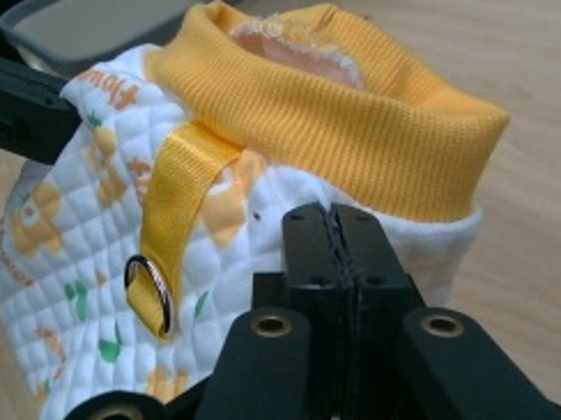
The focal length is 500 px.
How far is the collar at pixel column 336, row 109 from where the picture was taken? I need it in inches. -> 4.8 inches
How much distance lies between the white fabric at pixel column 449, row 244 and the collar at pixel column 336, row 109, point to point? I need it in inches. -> 1.9 inches
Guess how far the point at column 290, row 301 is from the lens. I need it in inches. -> 3.1 inches
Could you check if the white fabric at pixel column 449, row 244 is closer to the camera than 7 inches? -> yes
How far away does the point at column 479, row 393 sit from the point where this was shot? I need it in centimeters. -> 5.7 centimeters
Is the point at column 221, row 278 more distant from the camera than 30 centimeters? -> no
